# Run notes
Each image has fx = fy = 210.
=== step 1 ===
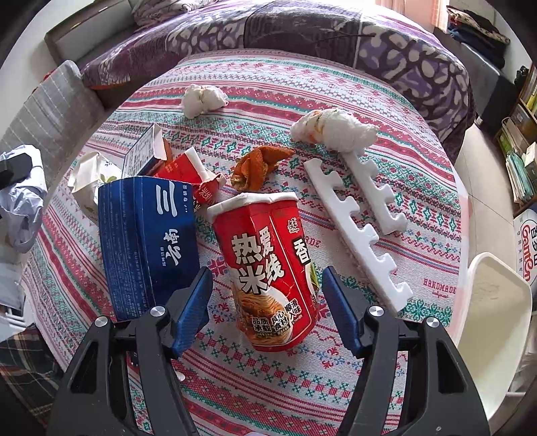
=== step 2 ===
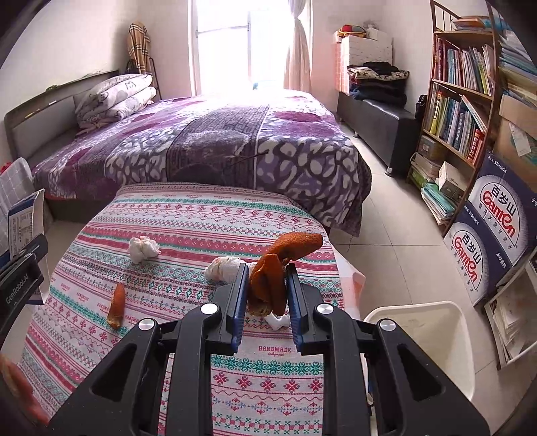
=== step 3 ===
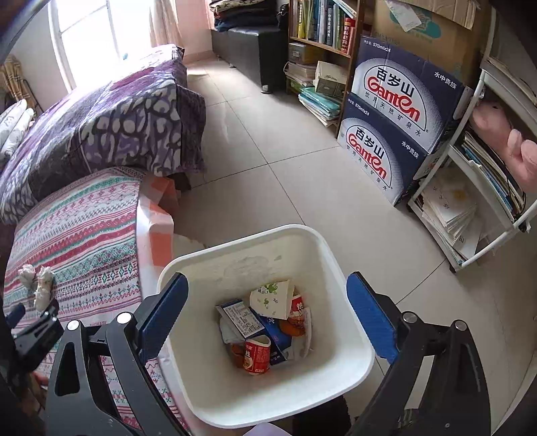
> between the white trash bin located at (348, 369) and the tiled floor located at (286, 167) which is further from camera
The tiled floor
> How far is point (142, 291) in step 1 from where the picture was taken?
10.5 centimetres
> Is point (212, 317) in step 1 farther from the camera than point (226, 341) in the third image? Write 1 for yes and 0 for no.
0
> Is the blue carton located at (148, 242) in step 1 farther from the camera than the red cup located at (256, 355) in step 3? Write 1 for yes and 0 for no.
0
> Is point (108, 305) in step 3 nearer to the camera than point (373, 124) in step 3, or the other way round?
Point (108, 305) in step 3
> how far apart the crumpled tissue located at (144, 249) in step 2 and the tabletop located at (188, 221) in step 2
10.7 centimetres
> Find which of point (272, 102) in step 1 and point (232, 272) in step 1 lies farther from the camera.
Point (272, 102) in step 1
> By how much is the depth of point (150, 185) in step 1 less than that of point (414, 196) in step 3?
43.4 centimetres
